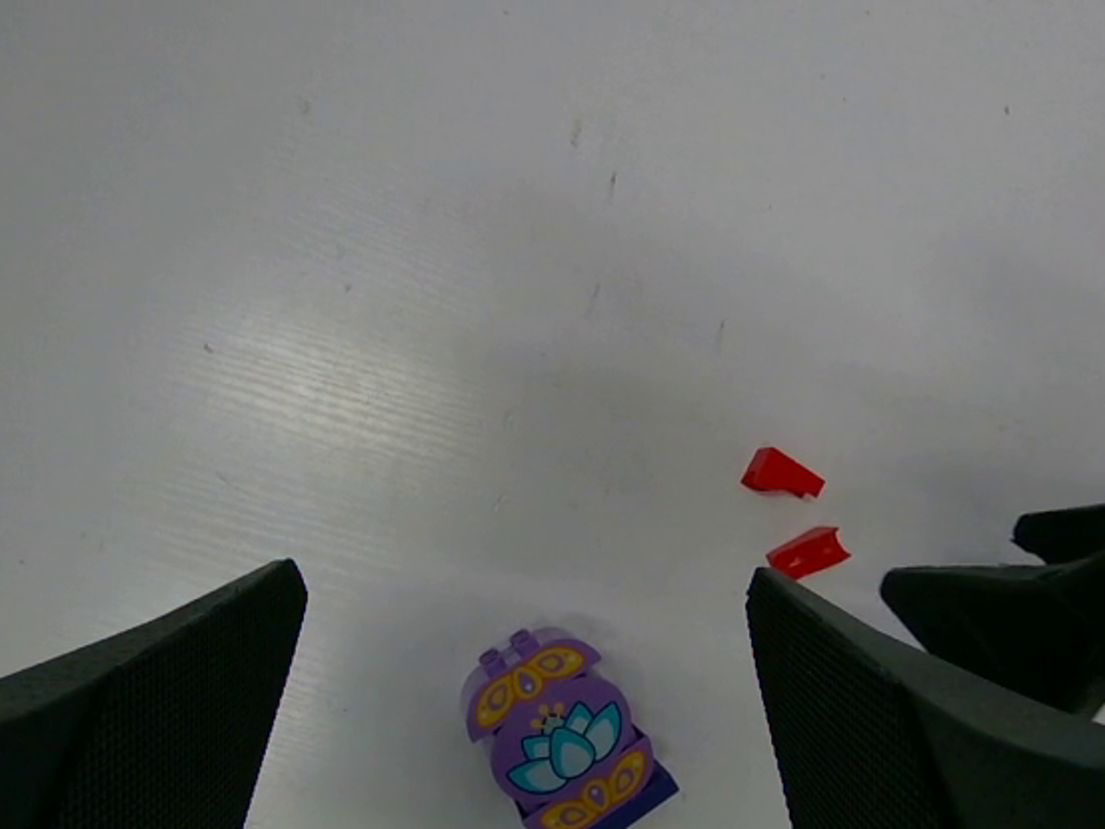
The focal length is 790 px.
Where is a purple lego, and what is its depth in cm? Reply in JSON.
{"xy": [580, 774], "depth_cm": 32.5}
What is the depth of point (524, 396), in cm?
35.7
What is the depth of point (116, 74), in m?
0.328
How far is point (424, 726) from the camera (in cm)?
34.5
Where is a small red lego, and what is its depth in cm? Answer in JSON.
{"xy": [770, 474], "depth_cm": 36.5}
